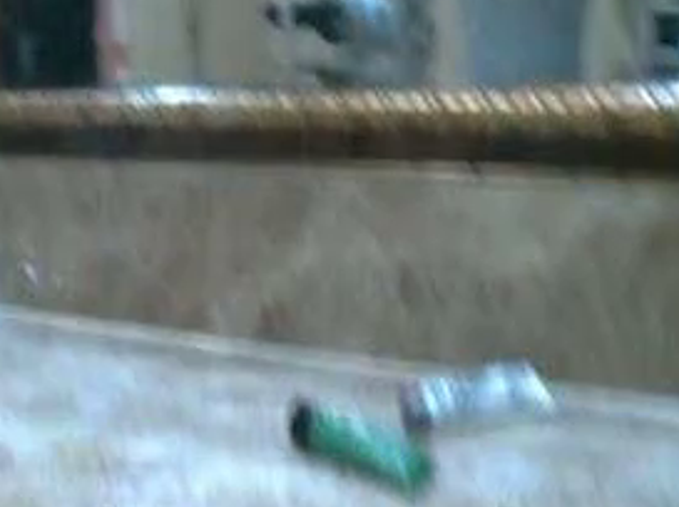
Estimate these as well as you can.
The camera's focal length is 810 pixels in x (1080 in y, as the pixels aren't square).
Question: For this image, is the surface at x=138, y=324 less than 20 in away from the camera? Write 1 for yes and 0 for no.
Answer: 0

Question: Checking: how far is the surface at x=563, y=446 from my camera right now? Answer in inches.
Answer: 22.7 in

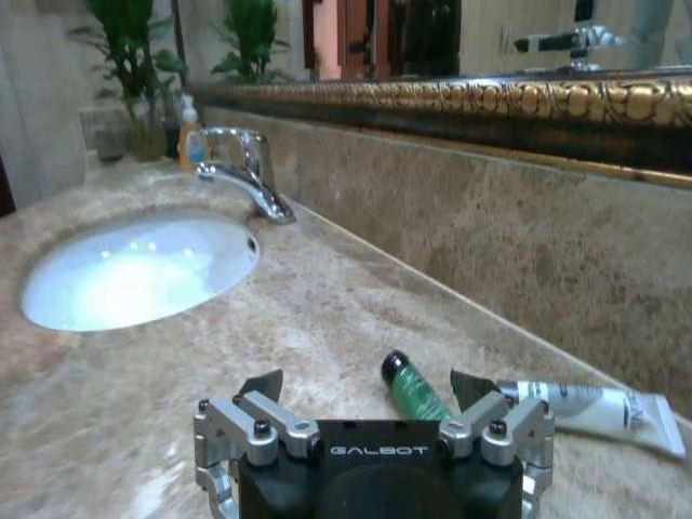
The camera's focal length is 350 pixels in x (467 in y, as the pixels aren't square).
Question: For this image, is the surface at x=428, y=332 less than 30 in away from the camera? Write 1 for yes and 0 for no.
Answer: 1

Question: Checking: how far is the surface at x=442, y=198 from my camera right now? Answer in inches.
Answer: 16.3 in

